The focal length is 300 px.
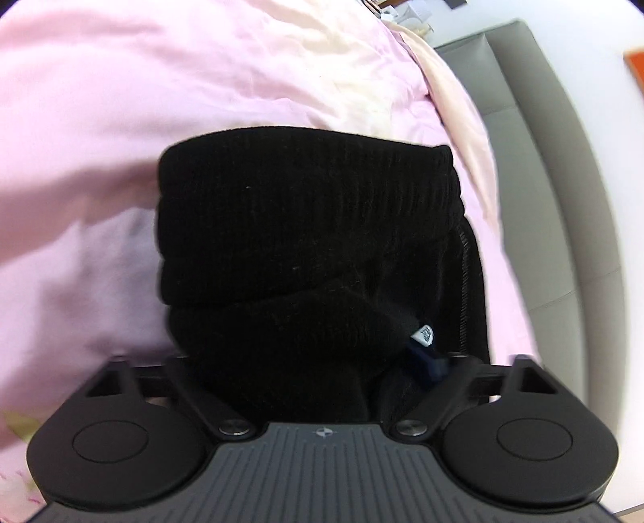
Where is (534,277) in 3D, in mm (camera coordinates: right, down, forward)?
(662, 36, 758)

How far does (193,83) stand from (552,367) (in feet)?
3.749

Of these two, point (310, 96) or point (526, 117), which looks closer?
point (310, 96)

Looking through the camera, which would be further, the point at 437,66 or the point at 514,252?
the point at 514,252

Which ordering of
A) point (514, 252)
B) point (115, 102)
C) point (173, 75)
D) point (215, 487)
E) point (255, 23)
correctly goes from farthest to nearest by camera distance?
point (514, 252) > point (255, 23) > point (173, 75) > point (115, 102) > point (215, 487)

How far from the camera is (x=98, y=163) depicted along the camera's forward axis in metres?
0.092

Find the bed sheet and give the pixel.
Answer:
[121,101]

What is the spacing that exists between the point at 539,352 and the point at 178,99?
1.079 metres

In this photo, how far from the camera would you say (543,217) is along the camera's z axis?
2.410 ft

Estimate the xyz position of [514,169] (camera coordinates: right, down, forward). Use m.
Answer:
(0.603, -0.303, 0.754)

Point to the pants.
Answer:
[306, 225]

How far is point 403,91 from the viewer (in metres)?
0.400

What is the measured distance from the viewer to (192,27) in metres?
0.139

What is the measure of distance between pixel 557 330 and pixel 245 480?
1060 millimetres

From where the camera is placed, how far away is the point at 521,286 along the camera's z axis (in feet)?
2.536

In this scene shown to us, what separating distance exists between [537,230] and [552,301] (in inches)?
9.22

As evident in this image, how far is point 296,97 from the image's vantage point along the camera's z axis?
0.206 metres

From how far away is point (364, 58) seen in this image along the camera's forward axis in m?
0.322

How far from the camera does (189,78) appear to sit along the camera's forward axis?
134 mm
